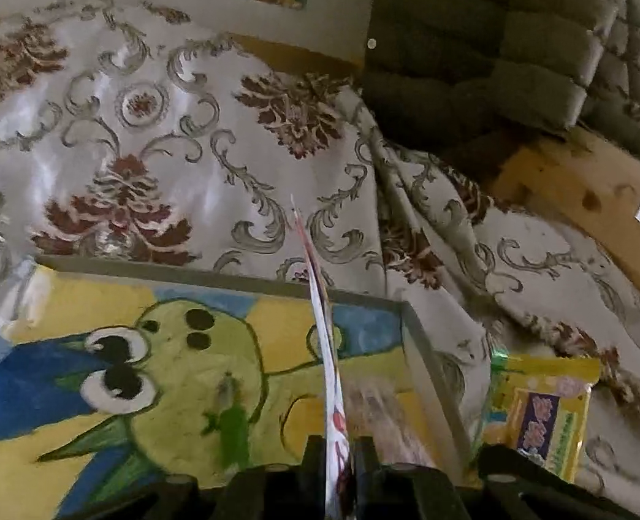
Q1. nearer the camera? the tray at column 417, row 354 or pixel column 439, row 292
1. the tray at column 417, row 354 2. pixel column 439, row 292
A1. 1

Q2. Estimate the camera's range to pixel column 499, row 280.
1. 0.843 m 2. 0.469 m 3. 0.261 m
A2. 2

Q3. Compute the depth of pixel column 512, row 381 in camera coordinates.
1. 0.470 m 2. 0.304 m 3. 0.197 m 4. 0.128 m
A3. 3

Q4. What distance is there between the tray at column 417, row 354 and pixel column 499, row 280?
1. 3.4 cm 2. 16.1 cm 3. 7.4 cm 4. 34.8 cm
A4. 2

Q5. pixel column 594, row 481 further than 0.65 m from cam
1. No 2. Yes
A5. 1

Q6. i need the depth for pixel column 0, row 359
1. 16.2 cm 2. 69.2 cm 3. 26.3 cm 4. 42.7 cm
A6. 3

